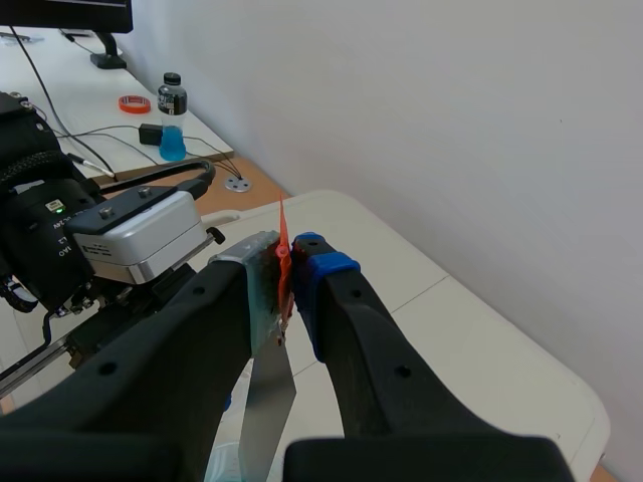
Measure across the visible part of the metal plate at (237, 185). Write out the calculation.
Actual size ≈ 7.3 cm
Edges: (224, 183), (251, 185)
Size in pixels = √((251 − 224)² + (185 − 183)²) = 27 px
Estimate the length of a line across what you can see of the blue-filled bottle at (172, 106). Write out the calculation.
Actual size ≈ 23.0 cm
Edges: (172, 72), (172, 160)
Size in pixels = 160 − 72 = 88 px
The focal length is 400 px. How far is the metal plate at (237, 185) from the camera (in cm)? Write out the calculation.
Distance = focal length × actual size / size in pixels = 400 × 7.3 / 27 = 108.1 cm
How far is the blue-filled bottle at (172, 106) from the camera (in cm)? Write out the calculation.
Distance = focal length × actual size / size in pixels = 400 × 23.0 / 88 = 104.5 cm
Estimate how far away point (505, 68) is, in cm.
60.1
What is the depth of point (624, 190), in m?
0.540
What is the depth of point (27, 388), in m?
0.362
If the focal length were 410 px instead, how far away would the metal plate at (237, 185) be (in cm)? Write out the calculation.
Distance = focal length × actual size / size in pixels = 410 × 7.3 / 27 = 110.9 cm
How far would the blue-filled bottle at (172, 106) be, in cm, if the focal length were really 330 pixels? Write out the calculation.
Distance = focal length × actual size / size in pixels = 330 × 23.0 / 88 = 86.2 cm
